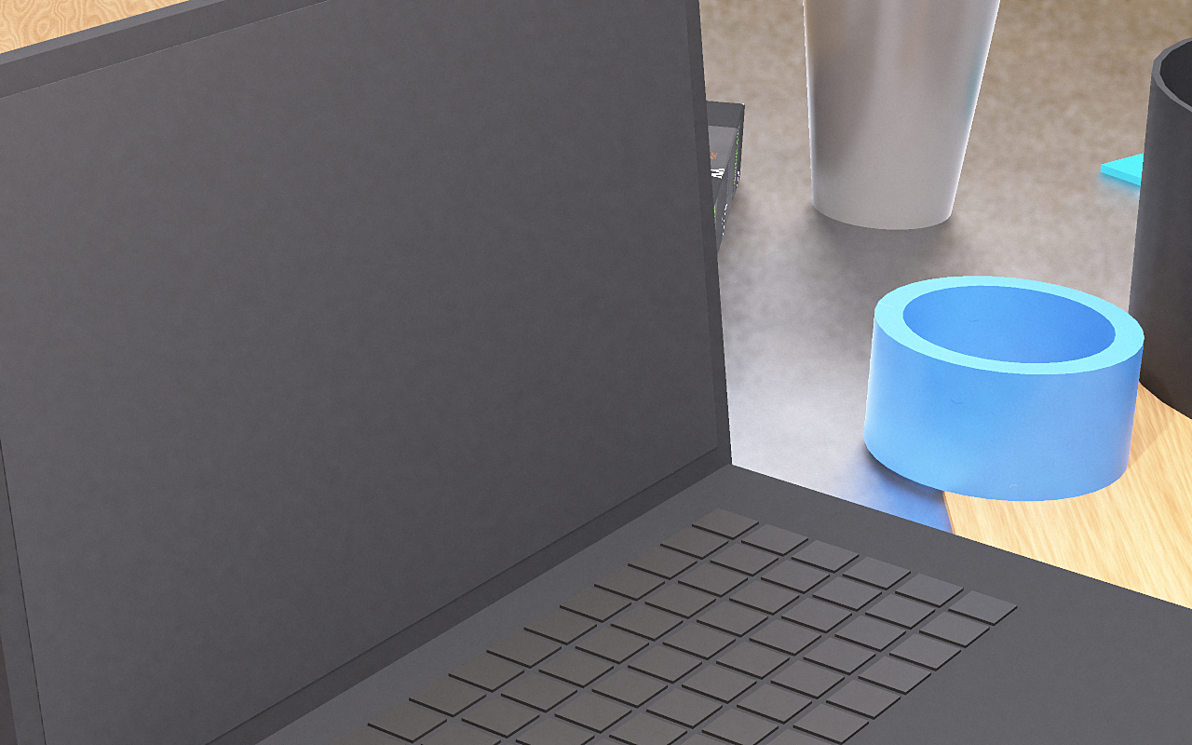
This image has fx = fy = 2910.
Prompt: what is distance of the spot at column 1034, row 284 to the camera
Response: 42.6 in

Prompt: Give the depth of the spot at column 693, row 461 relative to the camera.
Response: 38.8 in

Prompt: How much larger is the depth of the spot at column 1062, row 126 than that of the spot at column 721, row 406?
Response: 17.5 in

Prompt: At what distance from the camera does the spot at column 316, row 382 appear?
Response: 32.1 in

